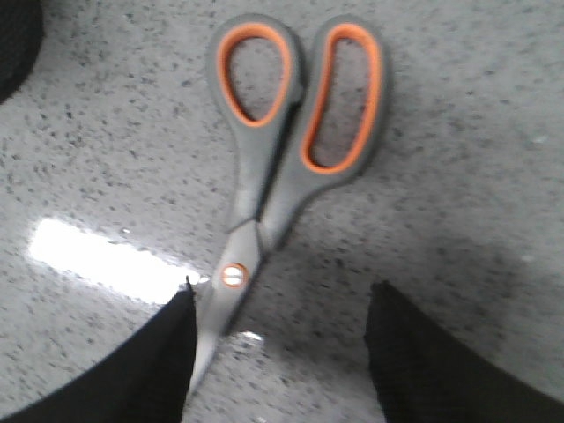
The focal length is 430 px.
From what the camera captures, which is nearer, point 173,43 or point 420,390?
point 420,390

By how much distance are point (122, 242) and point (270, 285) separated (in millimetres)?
66

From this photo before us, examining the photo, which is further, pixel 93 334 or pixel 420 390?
pixel 93 334

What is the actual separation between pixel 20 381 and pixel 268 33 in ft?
0.587

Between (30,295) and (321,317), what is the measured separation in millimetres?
123

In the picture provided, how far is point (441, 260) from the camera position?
0.615 feet

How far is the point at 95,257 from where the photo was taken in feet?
0.606

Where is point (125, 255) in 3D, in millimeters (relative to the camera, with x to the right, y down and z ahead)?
(-68, 23, 185)

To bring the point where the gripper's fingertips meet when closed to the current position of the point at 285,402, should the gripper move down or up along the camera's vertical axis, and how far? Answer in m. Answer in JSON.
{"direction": "down", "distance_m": 0.052}

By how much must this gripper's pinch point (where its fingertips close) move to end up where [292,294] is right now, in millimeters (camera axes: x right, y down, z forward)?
(2, 8, 68)

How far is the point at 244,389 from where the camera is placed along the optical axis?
0.600ft

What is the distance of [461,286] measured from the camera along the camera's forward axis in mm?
187

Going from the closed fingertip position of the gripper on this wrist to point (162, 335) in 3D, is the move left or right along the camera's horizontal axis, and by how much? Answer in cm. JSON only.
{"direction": "left", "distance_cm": 2.6}

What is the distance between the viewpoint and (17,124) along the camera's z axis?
0.615 ft

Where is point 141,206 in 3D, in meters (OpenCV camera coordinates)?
(-0.062, 0.002, 0.186)

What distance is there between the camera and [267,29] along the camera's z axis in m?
0.181

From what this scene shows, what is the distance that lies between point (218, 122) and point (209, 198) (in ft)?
0.111

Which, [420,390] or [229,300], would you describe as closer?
[420,390]

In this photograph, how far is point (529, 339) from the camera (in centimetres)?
18.6

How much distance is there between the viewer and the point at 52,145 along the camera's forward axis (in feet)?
0.614

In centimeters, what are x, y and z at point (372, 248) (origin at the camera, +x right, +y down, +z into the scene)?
(3.8, 2.0, 18.7)

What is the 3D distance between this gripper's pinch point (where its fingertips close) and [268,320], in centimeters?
7.1

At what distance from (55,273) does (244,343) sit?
0.280 feet

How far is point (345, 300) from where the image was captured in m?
0.186

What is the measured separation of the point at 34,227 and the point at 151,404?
137mm
